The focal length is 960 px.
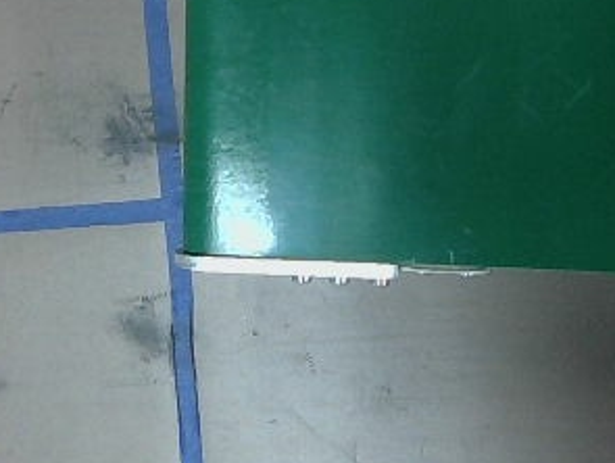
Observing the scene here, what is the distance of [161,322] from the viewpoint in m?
0.43

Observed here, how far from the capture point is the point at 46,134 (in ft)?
1.41

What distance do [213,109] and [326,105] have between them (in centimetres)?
4.1

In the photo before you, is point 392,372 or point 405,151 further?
point 392,372

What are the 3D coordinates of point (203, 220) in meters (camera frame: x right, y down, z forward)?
(-0.038, -0.004, 0.352)

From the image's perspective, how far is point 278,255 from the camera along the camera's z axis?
0.35 meters

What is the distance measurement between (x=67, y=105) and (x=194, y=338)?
0.384 feet

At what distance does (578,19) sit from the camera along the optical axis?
13.08 inches

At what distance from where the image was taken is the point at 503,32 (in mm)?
335

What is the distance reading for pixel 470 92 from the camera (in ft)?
1.11

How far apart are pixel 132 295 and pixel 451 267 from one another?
159mm

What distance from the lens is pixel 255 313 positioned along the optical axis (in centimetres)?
42.9

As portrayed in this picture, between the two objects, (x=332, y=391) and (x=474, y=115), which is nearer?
(x=474, y=115)

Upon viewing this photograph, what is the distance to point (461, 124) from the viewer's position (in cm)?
33.9

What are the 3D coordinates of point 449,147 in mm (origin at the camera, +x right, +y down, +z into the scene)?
(50, -30, 340)

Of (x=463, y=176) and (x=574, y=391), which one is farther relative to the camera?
(x=574, y=391)

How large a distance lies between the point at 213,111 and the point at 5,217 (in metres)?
0.14

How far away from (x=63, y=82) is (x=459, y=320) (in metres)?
0.20

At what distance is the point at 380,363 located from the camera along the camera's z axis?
1.398 feet

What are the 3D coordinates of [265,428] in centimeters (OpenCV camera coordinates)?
(-1.8, 8.8, 43.6)

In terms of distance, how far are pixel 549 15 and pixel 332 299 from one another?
158mm
